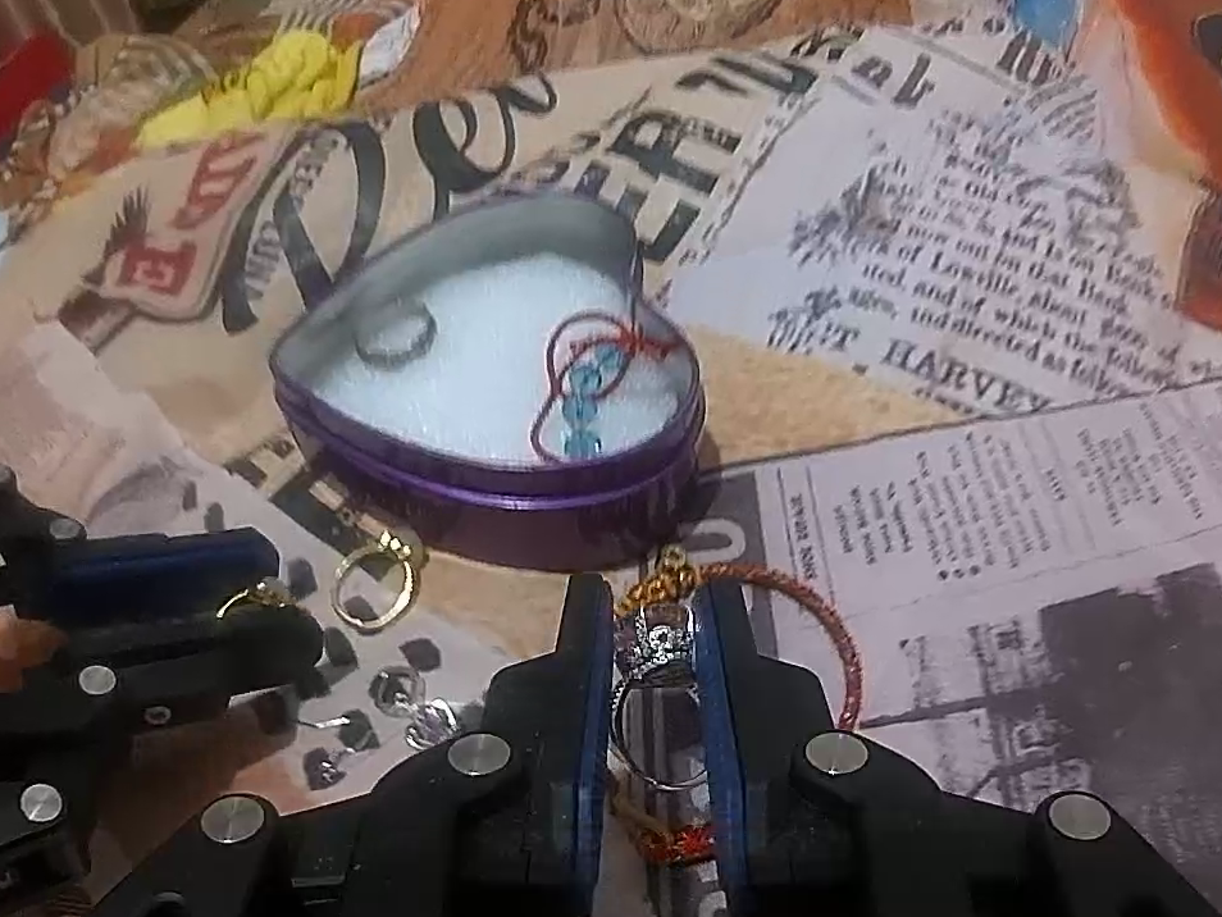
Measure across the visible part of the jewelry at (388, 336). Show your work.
Actual size ~ 2.2 cm
Edge pixels: (355, 352), (433, 317)
Size in the image = sqrt((433 - 355)**2 + (352 - 317)**2) = 85 px
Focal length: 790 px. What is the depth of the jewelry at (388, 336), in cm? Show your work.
Distance = focal length * actual size / size in the image = 790 * 2.2 / 85 = 20.4 cm
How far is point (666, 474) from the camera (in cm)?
16.4
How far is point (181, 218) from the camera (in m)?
0.300
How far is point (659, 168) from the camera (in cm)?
26.1
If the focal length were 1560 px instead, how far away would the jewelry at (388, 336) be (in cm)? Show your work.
Distance = focal length * actual size / size in the image = 1560 * 2.2 / 85 = 40.4 cm
